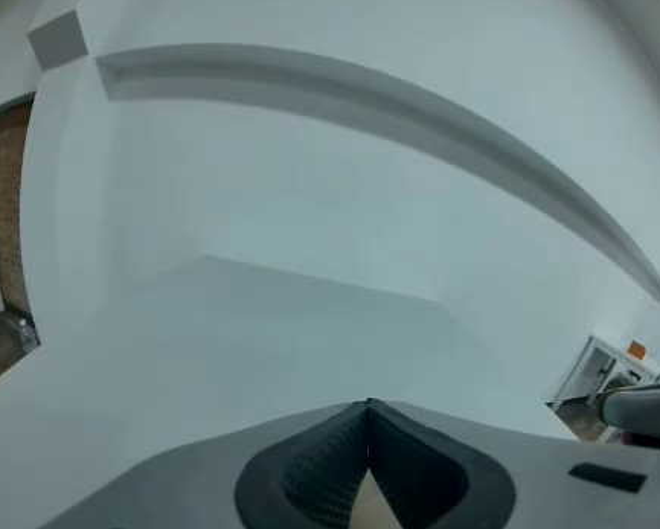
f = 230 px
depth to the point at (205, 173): 0.862 m
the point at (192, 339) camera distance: 0.415 m
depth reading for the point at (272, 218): 0.910 m
